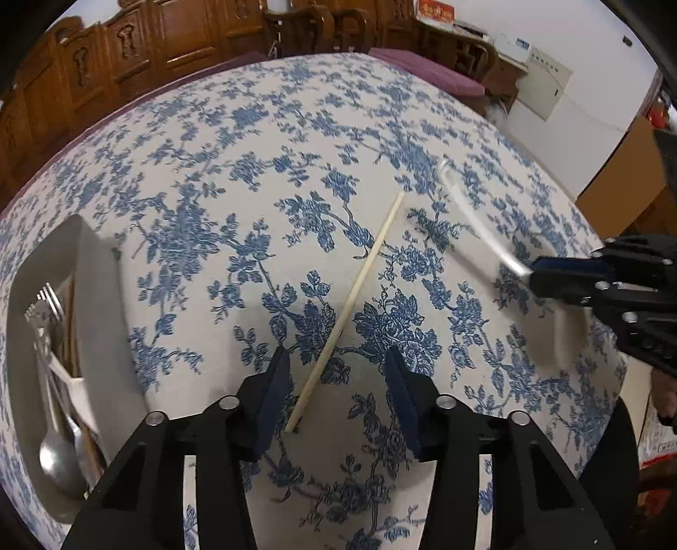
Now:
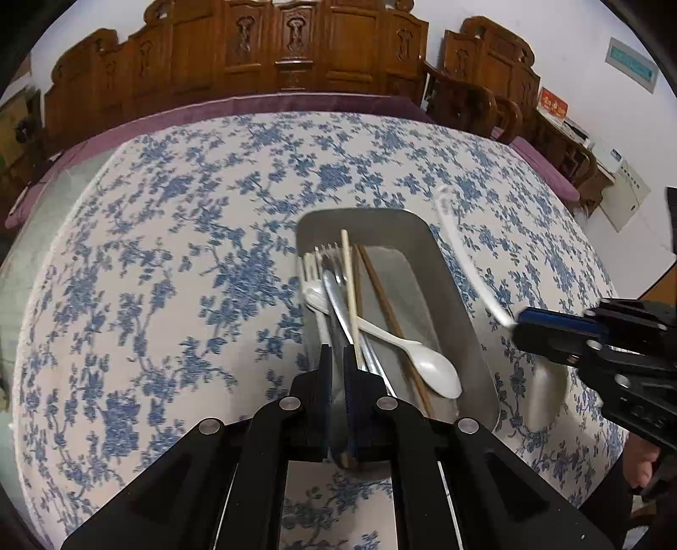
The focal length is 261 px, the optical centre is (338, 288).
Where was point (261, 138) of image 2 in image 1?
[60, 179]
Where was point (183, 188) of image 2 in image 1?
[11, 266]
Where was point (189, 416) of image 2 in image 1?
out of view
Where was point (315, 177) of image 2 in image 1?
[78, 201]
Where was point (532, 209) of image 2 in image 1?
[369, 101]
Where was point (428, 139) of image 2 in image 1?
[225, 84]
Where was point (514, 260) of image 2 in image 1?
[297, 179]
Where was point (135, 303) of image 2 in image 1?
out of view
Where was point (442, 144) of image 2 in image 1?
[241, 81]
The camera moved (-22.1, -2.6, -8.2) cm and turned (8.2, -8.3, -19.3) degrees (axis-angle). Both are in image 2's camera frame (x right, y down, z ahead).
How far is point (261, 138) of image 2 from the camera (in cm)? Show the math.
In image 1: (60, 179)
Lens distortion: too large to triangulate
Depth by eye ~ 39.2 cm
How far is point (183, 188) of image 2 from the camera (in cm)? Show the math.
In image 1: (11, 266)
Lens distortion: too large to triangulate
Depth by eye ~ 30.2 cm
